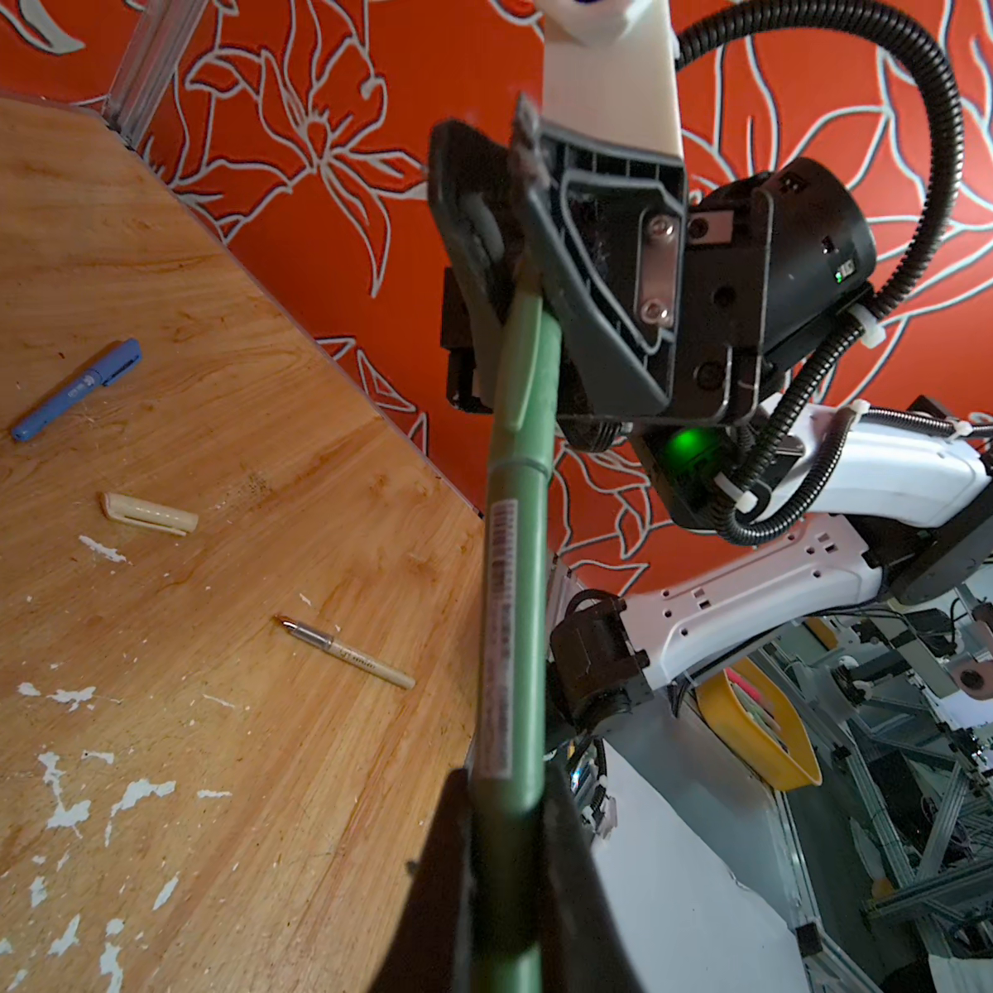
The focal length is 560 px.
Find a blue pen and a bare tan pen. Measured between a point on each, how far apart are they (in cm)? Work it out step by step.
Blue pen: pixel (77, 392), depth ≈ 39.5 cm
Bare tan pen: pixel (349, 655), depth ≈ 43.2 cm
Offset in the image plane ≈ 26.1 cm
Depth offset = 43.2 − 39.5 = 3.7 cm
Straight-line distance = √(offset in the image plane² + depth offset²) = √(26.1² + 3.7²) = 26.4 cm
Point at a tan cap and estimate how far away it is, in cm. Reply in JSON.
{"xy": [150, 515], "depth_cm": 38.0}
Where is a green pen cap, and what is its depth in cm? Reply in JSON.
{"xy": [531, 362], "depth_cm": 11.0}
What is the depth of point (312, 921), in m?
0.311
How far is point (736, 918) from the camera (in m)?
0.598
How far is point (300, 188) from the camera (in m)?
0.704
